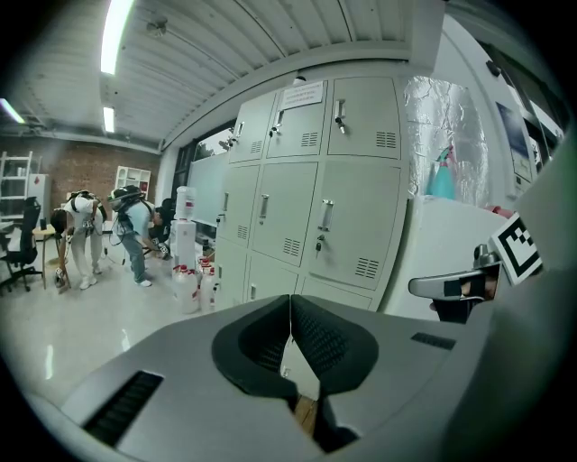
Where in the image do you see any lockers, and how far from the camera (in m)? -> (318, 209), 0.5 m
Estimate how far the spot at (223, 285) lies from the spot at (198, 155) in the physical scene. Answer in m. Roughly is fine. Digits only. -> 3.4
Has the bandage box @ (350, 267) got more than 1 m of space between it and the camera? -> No bandage box in view.
